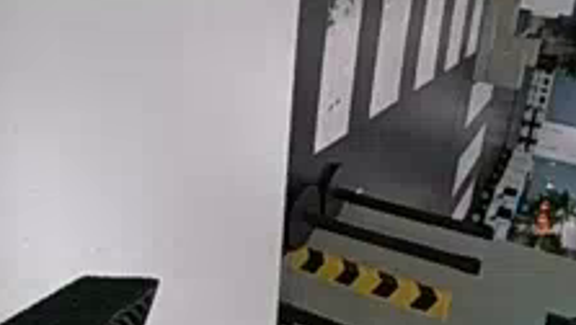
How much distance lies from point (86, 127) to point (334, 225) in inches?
88.85

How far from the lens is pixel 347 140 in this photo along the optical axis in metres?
3.119

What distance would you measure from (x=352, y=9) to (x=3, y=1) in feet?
8.211

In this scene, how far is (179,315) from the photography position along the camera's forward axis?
0.611 meters

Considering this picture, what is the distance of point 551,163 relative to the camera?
14498 millimetres

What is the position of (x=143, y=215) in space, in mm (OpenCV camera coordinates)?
(-124, 46, 516)

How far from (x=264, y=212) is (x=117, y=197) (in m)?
0.265

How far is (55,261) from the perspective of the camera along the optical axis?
17.46 inches

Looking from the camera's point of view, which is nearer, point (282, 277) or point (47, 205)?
point (47, 205)

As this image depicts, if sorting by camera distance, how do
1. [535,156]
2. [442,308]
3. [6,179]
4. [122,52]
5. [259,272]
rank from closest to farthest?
[6,179], [122,52], [259,272], [442,308], [535,156]

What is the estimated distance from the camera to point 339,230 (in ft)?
8.579

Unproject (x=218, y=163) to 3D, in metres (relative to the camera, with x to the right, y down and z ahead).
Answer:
(-0.070, 0.001, 0.601)

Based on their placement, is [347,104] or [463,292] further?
[347,104]

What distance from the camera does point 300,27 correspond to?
231.1 centimetres

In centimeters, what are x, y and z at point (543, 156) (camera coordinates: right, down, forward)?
(698.6, -16.3, 1454.9)

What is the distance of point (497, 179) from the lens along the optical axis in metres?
11.109

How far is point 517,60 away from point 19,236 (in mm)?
6790

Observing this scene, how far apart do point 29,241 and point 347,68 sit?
253.0cm

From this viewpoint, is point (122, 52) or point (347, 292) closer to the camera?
point (122, 52)

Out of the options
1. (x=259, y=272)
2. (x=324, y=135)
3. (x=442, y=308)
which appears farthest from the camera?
(x=324, y=135)

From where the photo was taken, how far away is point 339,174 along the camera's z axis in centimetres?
316.3

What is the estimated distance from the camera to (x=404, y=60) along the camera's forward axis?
12.064 ft

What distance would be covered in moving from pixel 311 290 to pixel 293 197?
0.495 metres
